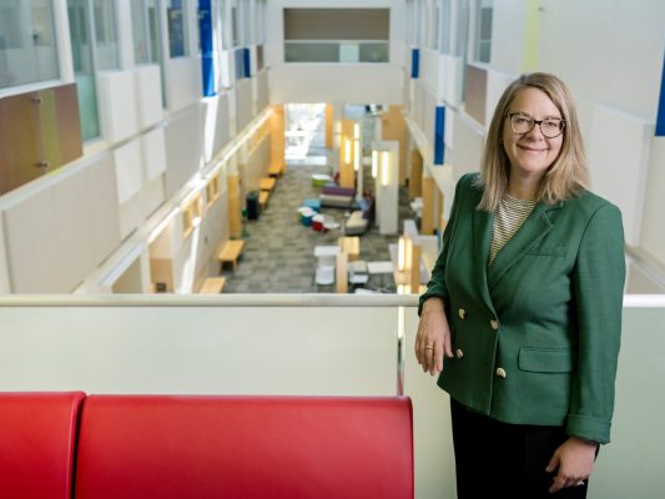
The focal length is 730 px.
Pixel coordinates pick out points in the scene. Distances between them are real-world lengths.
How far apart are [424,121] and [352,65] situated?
267 inches

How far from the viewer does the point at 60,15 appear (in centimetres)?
623

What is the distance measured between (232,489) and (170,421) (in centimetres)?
26

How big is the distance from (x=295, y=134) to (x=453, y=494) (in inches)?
1210

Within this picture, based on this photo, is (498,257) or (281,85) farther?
(281,85)

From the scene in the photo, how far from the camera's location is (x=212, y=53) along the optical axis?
42.3ft

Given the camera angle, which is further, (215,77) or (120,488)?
(215,77)

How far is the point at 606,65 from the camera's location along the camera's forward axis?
5.17 meters

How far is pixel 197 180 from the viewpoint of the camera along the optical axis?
12167 mm

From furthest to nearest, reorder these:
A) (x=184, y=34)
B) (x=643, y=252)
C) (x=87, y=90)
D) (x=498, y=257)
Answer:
(x=184, y=34) → (x=87, y=90) → (x=643, y=252) → (x=498, y=257)

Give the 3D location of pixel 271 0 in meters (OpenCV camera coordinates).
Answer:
(-1.89, -7.71, 22.61)

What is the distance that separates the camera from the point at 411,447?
6.56ft

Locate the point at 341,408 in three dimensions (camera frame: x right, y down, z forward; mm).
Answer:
(24, 445, 2041)

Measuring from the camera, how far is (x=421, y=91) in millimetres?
17767

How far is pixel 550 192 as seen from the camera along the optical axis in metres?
1.78

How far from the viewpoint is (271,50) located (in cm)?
2317

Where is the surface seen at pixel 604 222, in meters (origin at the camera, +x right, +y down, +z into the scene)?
(0.65, -0.06, 1.72)

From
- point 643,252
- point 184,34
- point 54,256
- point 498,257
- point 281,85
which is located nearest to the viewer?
point 498,257

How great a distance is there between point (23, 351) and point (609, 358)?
2115mm

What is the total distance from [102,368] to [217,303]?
516mm

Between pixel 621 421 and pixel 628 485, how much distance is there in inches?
10.4

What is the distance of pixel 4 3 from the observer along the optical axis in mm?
5360

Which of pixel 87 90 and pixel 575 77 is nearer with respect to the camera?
pixel 575 77
